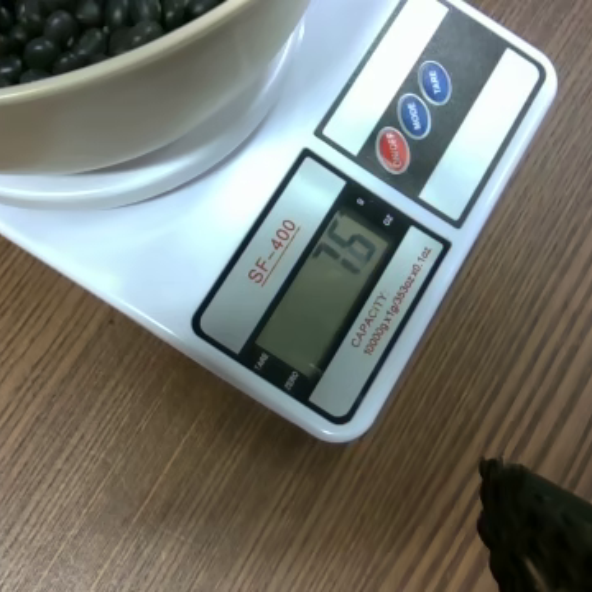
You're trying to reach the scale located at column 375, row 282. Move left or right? Horizontally, the scale located at column 375, row 282 is offset from the gripper to the right.
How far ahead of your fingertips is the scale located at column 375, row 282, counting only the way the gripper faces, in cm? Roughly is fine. Looking down the gripper's axis, the fingertips are behind the scale located at column 375, row 282 by 8 centimetres.
